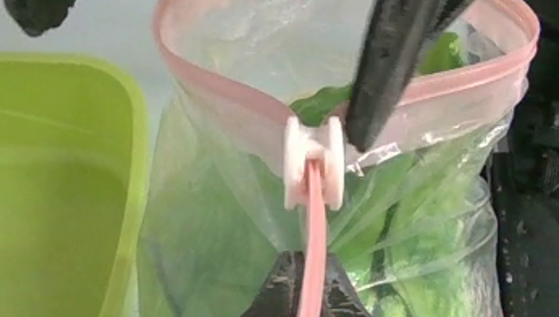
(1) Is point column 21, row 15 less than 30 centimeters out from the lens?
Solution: Yes
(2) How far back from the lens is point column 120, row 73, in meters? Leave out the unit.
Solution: 0.445
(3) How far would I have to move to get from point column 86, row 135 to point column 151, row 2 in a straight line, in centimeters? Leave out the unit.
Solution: 17.0
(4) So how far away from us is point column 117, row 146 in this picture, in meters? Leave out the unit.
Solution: 0.478
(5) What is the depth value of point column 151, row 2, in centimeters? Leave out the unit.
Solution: 61.0
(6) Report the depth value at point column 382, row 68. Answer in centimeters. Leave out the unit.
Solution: 11.5
